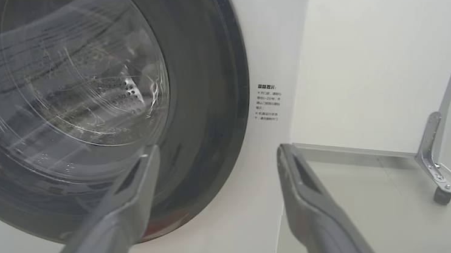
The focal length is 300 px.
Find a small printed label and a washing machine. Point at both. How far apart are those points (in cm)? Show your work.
Small printed label: pixel (267, 94), depth ≈ 37.1 cm
Washing machine: pixel (78, 31), depth ≈ 38.4 cm
Gap across the image ≈ 25.6 cm
Depth gap = 38.4 - 37.1 = 1.3 cm
Total distance = √(gap across the image² + depth gap²) = √(25.6² + 1.3²) = 25.6 cm
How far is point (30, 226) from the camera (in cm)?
44.7
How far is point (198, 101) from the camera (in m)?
0.360
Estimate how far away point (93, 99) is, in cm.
43.5
